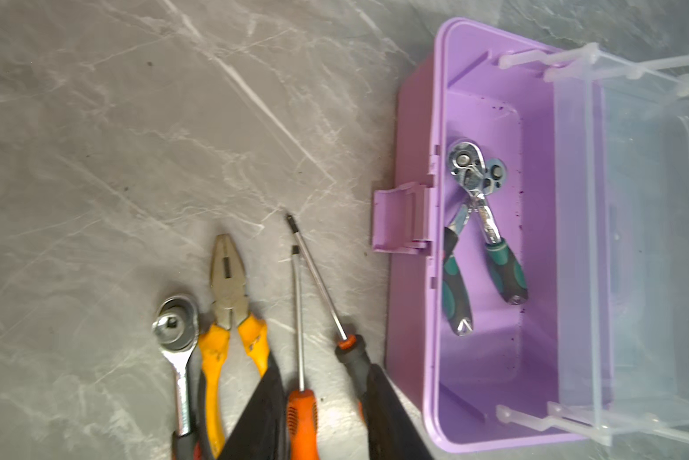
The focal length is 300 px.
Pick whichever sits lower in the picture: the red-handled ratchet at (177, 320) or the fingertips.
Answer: the fingertips
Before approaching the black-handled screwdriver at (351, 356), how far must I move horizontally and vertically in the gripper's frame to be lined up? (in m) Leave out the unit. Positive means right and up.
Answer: 0.022, -0.099
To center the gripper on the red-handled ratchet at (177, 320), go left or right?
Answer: left
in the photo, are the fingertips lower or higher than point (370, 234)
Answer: lower
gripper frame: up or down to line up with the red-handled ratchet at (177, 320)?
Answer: down
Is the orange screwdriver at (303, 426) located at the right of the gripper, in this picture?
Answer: no
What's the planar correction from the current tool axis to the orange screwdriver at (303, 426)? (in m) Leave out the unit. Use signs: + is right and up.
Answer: -0.013, -0.129
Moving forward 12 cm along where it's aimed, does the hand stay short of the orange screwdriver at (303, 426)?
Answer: no
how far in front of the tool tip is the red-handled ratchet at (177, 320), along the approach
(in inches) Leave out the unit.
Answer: 3.4
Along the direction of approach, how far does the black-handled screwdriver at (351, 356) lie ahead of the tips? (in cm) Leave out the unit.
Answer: 9.0
